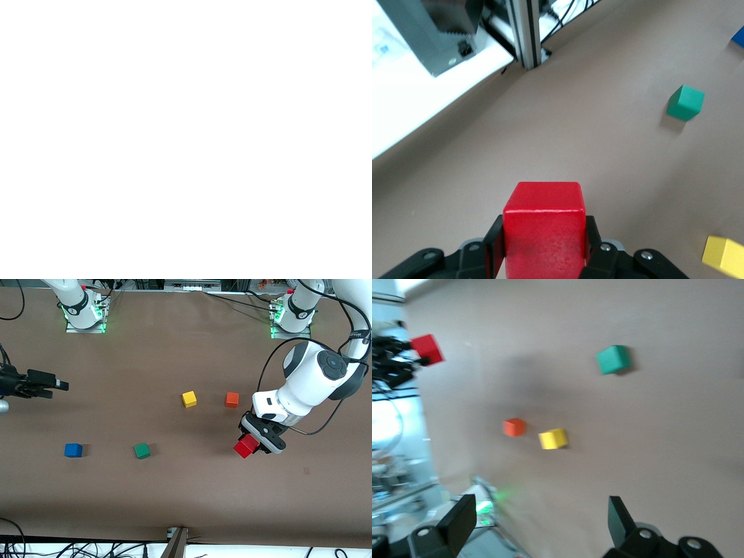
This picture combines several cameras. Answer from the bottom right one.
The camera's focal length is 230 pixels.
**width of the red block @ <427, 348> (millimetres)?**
49 millimetres.

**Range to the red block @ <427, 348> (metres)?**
0.530 metres.

